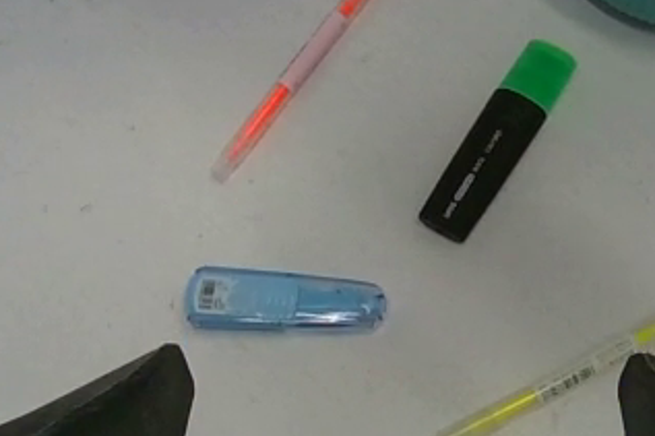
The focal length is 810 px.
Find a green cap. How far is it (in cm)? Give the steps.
Position in the image: (540, 75)
Opposite edges: (517, 60), (566, 87)
Apparent span = √((566 - 517)² + (87 - 60)²) = 56 px
True span ≈ 2.6 cm
Depth = focal length × true span / apparent span = 810 × 2.6 / 56 = 37.6 cm
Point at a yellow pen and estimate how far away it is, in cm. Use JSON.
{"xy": [608, 354], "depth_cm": 34.1}
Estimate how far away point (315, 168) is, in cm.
37.9
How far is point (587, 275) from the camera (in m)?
0.357
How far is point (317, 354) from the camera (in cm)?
34.8
